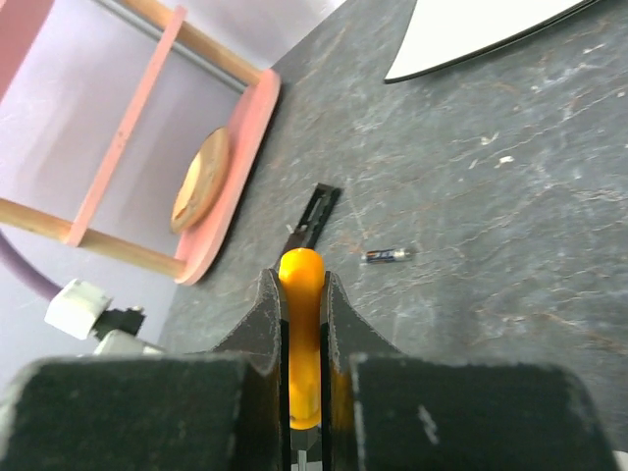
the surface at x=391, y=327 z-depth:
26.3 cm
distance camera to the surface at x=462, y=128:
28.0 cm
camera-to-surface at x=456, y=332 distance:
22.2 cm
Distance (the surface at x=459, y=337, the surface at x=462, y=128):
15.2 cm
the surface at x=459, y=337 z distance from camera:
22.0 cm
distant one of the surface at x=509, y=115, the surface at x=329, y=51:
The surface at x=329, y=51
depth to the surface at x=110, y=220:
70.7 cm
